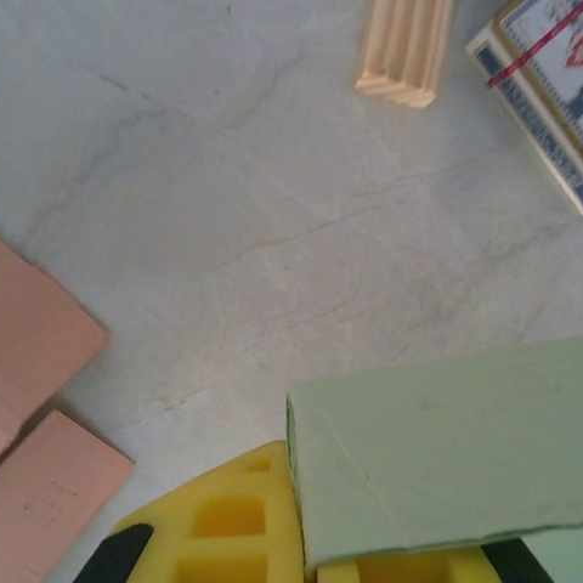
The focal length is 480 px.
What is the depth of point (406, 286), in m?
0.188
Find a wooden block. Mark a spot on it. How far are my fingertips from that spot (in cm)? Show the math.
Where the fingertips would meet: pixel (310, 473), depth ≈ 9.3 cm
Wooden block: pixel (405, 50), depth ≈ 17.1 cm
Forward = object depth − fingertip depth = 17.1 − 9.3 = 7.8 cm
Right of the fingertips ≈ 3.5 cm
Down from the fingertips ≈ -12.3 cm
Straight-line distance = √(forward² + right² + down²) = √(7.8² + 3.5² + (-12.3)²) = 15.0 cm
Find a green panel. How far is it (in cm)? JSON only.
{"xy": [508, 439], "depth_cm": 6.7}
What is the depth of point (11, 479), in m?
0.151
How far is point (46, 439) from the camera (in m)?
0.156
